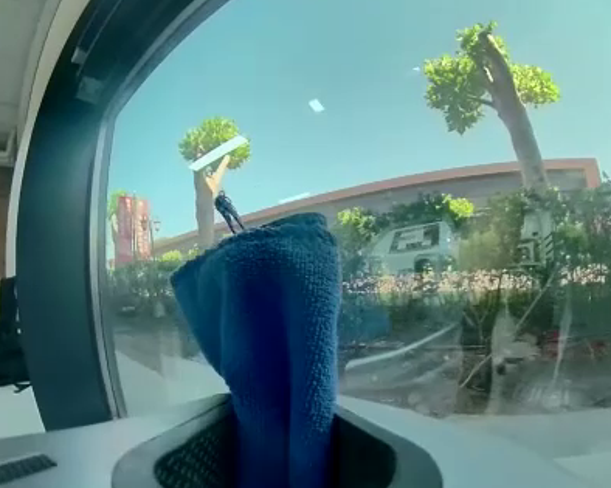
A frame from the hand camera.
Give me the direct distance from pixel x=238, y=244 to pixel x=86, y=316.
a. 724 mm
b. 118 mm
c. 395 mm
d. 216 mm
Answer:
c.
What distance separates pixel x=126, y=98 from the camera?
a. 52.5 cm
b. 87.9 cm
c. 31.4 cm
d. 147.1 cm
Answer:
c.
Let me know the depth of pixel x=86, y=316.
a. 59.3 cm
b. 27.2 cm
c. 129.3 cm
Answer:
b.
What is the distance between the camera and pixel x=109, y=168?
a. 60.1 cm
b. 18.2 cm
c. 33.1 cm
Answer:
c.
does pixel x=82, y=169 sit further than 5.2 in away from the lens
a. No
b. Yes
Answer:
b.
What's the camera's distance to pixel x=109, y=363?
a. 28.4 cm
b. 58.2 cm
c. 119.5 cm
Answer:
a.
